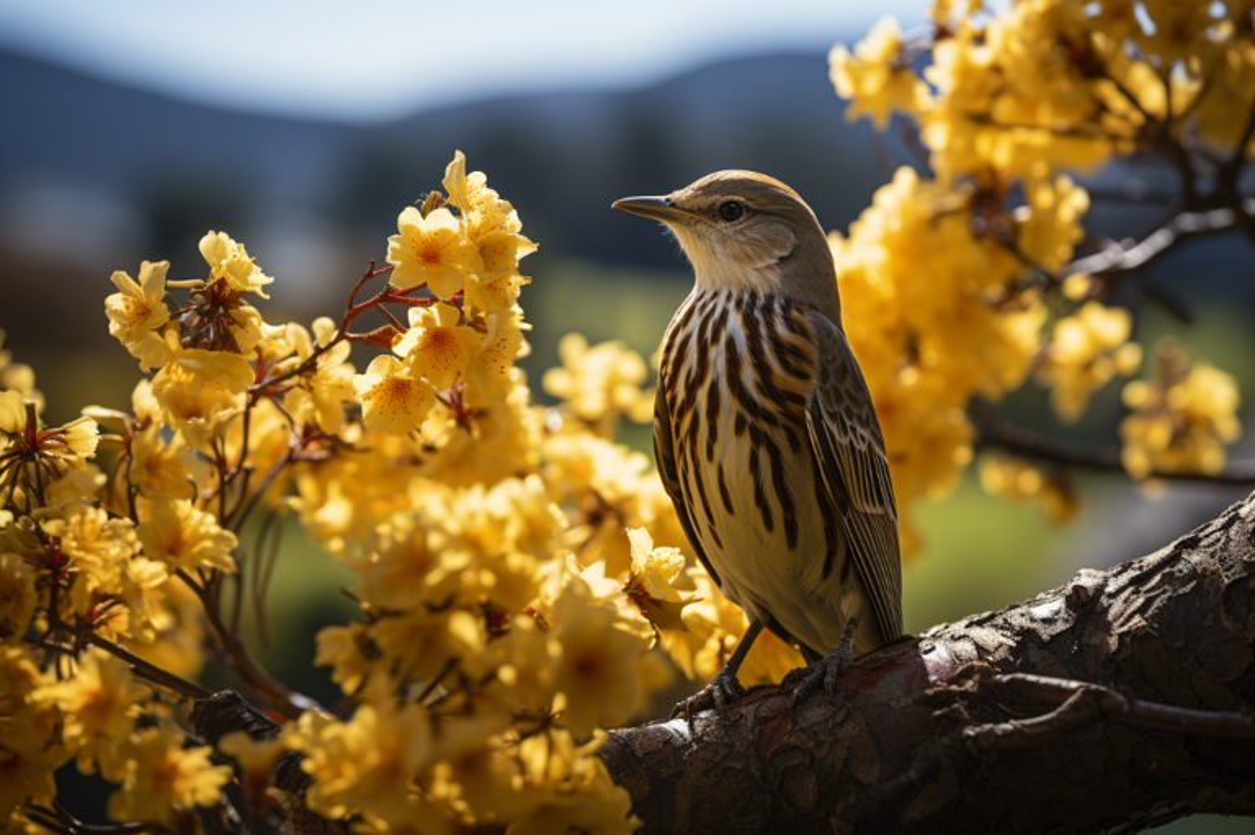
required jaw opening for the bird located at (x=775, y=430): 5.4 centimetres
